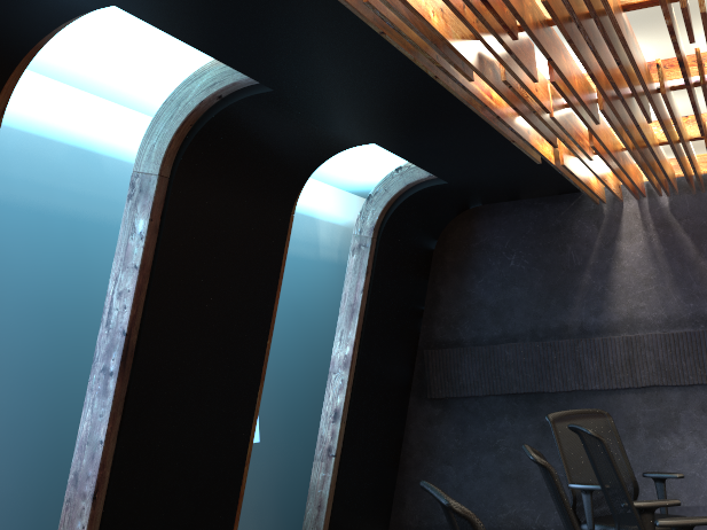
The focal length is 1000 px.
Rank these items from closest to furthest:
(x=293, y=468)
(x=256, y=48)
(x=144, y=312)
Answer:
1. (x=256, y=48)
2. (x=144, y=312)
3. (x=293, y=468)

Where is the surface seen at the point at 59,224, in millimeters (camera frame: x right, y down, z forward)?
(-1902, -259, 6447)

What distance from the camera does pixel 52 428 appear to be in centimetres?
625

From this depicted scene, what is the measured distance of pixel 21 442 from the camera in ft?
19.6

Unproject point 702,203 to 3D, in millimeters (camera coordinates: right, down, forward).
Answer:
(3103, -557, 9103)

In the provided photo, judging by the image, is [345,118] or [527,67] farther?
[345,118]

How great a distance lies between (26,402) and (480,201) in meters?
4.93

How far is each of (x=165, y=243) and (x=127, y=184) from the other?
73.2 inches

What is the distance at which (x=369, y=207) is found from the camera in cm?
849

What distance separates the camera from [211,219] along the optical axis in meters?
5.94

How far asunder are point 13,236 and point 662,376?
5769mm

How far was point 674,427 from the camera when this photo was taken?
9.09 meters

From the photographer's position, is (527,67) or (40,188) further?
(40,188)

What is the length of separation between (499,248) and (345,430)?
2.42 m

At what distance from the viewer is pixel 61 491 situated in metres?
6.29

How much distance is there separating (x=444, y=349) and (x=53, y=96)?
4.80m

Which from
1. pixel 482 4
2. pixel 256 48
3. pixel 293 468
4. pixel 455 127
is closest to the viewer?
pixel 482 4

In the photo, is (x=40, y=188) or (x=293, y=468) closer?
(x=40, y=188)

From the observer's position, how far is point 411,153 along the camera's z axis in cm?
712

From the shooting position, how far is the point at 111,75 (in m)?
6.50

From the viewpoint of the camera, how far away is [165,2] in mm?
3940

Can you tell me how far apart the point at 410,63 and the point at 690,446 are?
5.40m

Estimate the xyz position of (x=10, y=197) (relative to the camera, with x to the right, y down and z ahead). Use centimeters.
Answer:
(-208, -40, 603)
